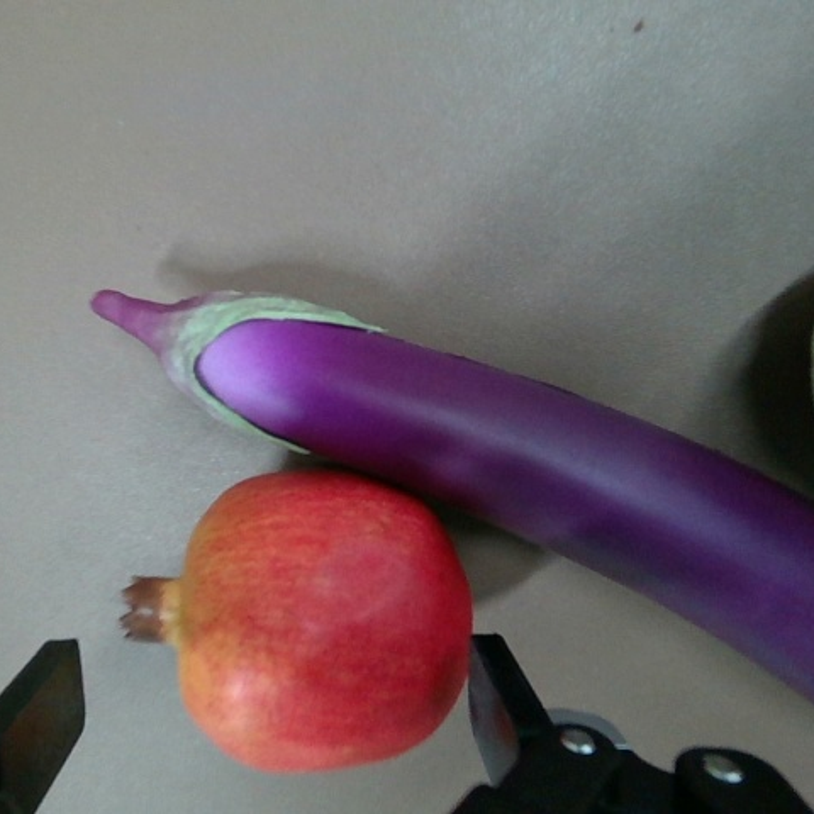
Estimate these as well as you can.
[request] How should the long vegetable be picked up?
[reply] Gently, across its narrow width near the middle.
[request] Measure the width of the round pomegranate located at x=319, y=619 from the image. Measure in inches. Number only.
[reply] 2.8
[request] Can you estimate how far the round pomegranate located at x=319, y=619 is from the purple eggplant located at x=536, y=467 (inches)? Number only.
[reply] 2.3
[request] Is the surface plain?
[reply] Yes, plain grayish.
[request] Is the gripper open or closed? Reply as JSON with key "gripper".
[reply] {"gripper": "open"}
